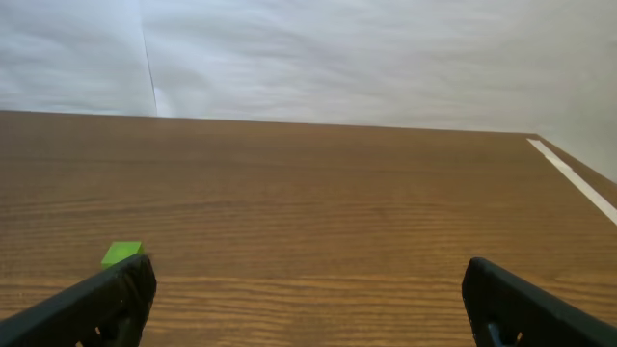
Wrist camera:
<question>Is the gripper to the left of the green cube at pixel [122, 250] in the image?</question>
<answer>no</answer>
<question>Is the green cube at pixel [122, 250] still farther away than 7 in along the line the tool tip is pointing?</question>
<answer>no</answer>
